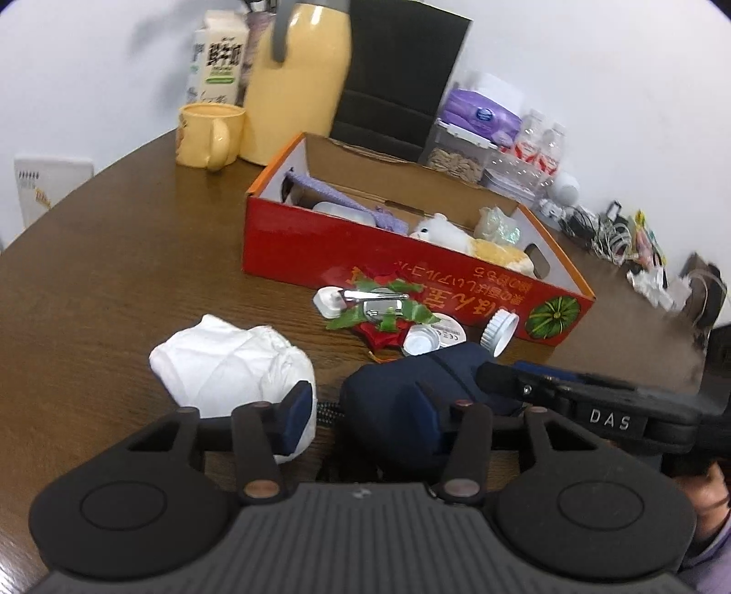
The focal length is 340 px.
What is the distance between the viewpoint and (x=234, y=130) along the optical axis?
15.64 inches

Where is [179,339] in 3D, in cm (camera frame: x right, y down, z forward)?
(-11.7, 2.2, 19.5)

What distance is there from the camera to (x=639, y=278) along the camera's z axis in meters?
0.621

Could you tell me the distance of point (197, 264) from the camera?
26.3 cm

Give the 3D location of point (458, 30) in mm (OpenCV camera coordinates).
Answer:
(158, -456, 414)

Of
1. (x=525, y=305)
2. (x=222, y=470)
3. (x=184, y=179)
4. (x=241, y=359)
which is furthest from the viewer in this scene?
(x=184, y=179)

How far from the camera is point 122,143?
627 mm

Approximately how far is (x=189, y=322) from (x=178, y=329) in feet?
0.033

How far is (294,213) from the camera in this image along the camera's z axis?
23.1 centimetres

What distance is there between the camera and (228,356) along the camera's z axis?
191 millimetres

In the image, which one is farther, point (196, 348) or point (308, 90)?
point (308, 90)

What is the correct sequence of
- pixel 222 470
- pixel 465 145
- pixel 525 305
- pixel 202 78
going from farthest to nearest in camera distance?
pixel 465 145, pixel 202 78, pixel 525 305, pixel 222 470

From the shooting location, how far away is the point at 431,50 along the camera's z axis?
0.448 metres

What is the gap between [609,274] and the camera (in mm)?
617

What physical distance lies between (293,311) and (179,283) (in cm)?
9.5

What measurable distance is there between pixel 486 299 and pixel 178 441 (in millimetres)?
260

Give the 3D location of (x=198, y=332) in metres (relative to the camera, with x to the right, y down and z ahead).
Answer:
(-0.107, 0.018, 0.204)

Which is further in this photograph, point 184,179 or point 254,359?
point 184,179

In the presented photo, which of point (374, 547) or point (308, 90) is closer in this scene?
point (374, 547)

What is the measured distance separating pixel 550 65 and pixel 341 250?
689mm

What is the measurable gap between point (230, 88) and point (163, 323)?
456 millimetres

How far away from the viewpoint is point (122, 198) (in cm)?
30.5

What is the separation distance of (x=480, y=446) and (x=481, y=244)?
0.268m
